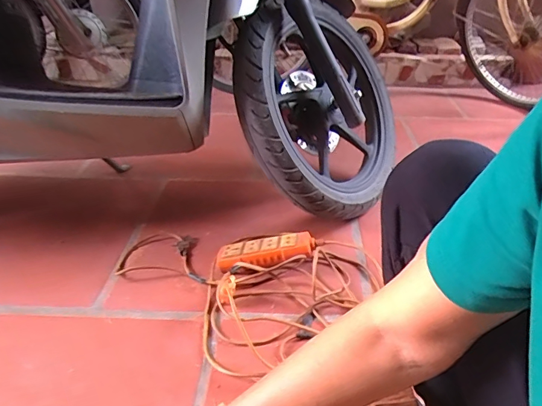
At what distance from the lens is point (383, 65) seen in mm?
1954

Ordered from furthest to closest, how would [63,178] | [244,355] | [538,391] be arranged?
[63,178] → [244,355] → [538,391]

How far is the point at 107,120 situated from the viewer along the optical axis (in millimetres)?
769

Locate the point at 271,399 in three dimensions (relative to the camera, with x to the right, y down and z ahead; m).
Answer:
(0.001, 0.159, 0.353)

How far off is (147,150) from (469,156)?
2.125 ft

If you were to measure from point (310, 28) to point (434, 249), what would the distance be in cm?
79.9

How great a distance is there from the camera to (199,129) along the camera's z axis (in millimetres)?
909

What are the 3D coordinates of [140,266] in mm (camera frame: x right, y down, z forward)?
(-258, 127, 880)

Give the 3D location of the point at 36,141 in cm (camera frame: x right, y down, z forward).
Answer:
(-41.5, -10.9, 79.4)

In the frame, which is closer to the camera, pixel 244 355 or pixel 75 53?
pixel 244 355

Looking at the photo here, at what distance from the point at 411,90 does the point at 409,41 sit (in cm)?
31.8

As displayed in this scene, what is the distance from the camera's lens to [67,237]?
1.019 meters

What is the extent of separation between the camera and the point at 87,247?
1012mm

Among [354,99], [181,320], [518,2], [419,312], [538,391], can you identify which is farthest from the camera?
[518,2]

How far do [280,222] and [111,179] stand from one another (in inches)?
20.00

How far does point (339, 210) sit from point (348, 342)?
639 mm

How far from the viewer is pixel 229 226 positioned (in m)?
1.051

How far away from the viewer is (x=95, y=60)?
163.7cm

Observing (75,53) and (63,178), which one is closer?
(63,178)

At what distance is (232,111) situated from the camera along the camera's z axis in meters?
1.584

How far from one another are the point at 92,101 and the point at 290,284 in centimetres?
49.6

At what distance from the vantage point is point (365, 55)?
1228 mm

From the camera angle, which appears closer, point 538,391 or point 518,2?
point 538,391
